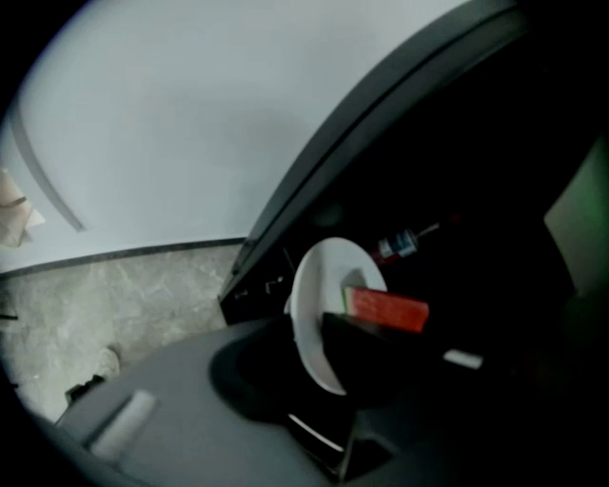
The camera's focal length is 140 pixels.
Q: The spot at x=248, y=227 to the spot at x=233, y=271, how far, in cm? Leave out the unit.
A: 50.5
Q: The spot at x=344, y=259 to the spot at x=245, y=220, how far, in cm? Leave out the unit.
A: 56.3
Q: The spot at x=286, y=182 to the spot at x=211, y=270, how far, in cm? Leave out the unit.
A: 73.6
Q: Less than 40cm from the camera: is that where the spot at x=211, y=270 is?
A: No.
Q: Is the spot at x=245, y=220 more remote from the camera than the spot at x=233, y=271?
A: Yes.
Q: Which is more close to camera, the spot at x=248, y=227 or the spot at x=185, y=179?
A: spot at x=185, y=179
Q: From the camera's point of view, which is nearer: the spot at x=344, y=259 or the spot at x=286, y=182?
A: spot at x=286, y=182
